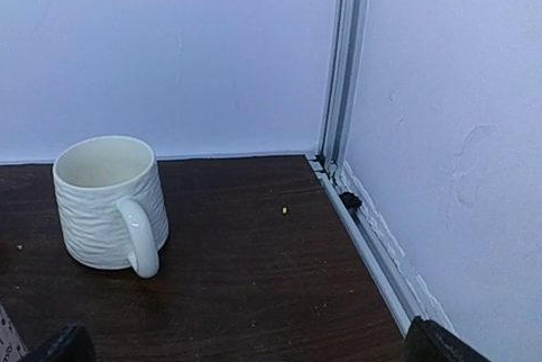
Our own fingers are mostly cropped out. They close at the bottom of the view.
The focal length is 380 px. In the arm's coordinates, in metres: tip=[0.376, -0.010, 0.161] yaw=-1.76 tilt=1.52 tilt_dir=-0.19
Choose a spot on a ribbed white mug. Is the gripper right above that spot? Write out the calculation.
Ribbed white mug: at (109, 202)
Where the gripper would land: below the image
Gap right in the image ~ -0.103 m
Gap up in the image ~ 0.173 m
Image right, in the arm's axes = (cos(yaw), sin(yaw)) = (cos(-1.76), sin(-1.76)) = (-0.188, -0.982)
Image up, in the arm's axes = (-sin(yaw), cos(yaw)) = (0.982, -0.188)
Move = gap right * image right + gap up * image up = -0.103 * (-0.188, -0.982) + 0.173 * (0.982, -0.188) = (0.189, 0.069) m
Target = tip + move = (0.376, -0.010) + (0.189, 0.069) = (0.565, 0.059) m
Distance to move = sqrt(0.189**2 + 0.069**2) = 0.201 m
Lined up (within 0.02 m)? 0.201 >= 0.02, so no
